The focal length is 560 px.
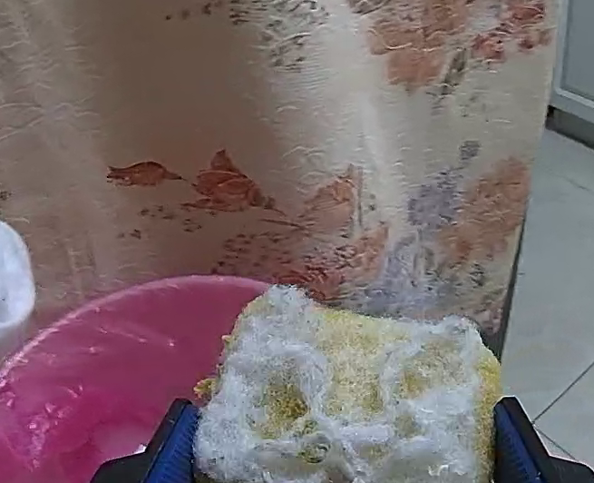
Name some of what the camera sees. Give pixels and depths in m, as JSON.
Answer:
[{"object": "bin", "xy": [68, 364], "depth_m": 0.324}]

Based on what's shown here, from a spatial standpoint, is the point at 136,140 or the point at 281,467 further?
the point at 136,140

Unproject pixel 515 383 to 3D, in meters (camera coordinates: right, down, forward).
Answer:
(0.437, 0.283, 1.037)

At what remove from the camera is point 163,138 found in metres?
0.311

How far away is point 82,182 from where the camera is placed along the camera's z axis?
30.4 cm

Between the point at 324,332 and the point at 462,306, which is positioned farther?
the point at 462,306

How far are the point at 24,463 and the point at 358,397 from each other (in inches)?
10.21

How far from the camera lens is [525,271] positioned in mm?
1294

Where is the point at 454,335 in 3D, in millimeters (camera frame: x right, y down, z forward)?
(36, 21, 122)

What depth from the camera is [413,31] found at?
0.371 meters

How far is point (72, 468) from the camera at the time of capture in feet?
1.070

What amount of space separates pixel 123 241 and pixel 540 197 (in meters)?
1.447

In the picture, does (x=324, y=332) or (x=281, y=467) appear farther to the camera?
(x=324, y=332)

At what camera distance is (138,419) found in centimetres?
37.9

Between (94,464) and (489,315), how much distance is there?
1.475ft

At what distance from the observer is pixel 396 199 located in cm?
42.5

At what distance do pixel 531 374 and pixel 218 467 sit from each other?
3.574 ft

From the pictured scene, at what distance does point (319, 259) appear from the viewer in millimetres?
365
